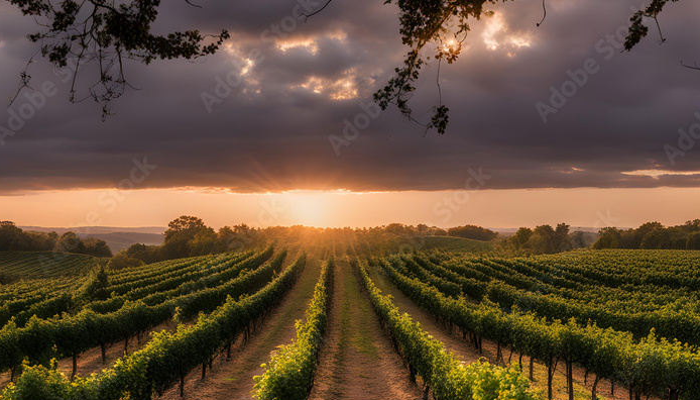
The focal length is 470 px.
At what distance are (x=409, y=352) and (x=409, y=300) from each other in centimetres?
3033

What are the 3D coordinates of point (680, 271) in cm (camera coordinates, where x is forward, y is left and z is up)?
(5551, -3719, -812)

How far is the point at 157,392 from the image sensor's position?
15.5 metres

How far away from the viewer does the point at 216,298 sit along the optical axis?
121 feet

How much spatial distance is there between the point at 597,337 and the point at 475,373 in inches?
299

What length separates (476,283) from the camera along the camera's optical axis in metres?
48.6

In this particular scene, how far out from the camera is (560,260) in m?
74.1

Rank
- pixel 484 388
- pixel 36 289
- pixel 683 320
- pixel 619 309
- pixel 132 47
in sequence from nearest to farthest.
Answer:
pixel 132 47 < pixel 484 388 < pixel 683 320 < pixel 619 309 < pixel 36 289

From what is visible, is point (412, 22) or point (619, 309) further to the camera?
point (619, 309)

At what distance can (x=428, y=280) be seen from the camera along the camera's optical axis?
57627mm

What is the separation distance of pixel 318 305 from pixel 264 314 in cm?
842

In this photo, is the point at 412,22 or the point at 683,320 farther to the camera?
the point at 683,320

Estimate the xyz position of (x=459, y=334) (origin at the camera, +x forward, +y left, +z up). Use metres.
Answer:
(33.82, -7.72, -9.66)

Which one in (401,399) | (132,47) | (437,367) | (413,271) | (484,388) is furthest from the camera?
(413,271)

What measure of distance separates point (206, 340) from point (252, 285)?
29.8 metres

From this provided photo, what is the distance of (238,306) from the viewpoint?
26.9 meters

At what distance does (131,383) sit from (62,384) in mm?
2608

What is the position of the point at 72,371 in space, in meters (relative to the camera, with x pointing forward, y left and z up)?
(22.59, 14.12, -8.69)

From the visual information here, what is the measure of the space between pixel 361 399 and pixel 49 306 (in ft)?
90.7

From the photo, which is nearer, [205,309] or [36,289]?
[205,309]

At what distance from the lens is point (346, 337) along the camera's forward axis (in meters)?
30.5

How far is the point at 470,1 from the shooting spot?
9.29m

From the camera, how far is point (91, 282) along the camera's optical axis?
159ft
